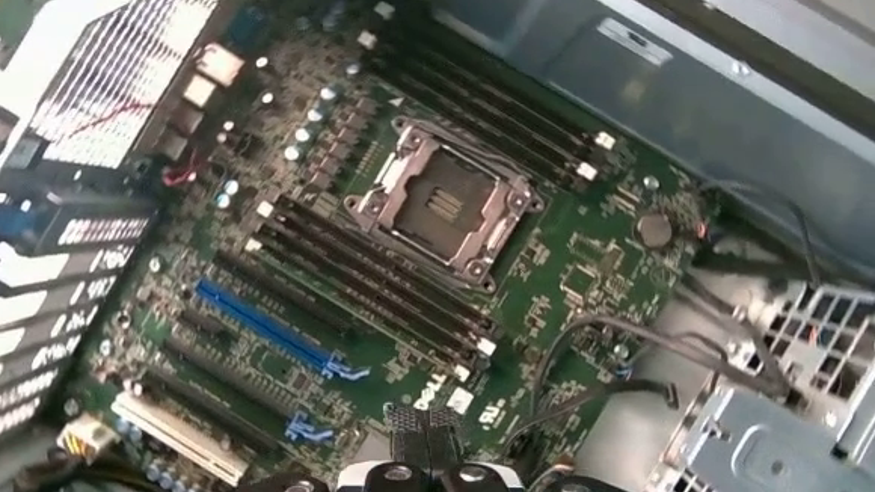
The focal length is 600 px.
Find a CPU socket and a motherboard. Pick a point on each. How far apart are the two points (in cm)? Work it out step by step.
CPU socket: at (444, 196), depth ≈ 35.3 cm
Motherboard: at (397, 212), depth ≈ 34.6 cm
Difference across the image ≈ 2.9 cm
Depth difference = 35.3 − 34.6 = 0.7 cm
Distance = √(difference across the image² + depth difference²) = √(2.9² + 0.7²) = 3.0 cm
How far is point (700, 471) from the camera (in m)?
0.267
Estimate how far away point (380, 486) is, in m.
0.094
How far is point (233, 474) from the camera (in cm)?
33.9
